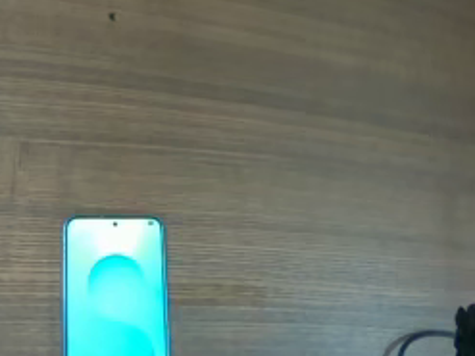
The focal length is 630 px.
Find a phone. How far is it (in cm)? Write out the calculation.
Position in the image: (116, 299)
Endpoints: (64, 335), (168, 334)
Apparent size = sqrt((168 - 64)^2 + (335 - 334)^2) = 104 px
Actual size: about 6.9 cm
Depth = focal length * actual size / apparent size = 630 * 6.9 / 104 = 41.8 cm
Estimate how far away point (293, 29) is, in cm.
54.7
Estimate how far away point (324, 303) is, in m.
0.477
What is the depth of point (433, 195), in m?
0.547
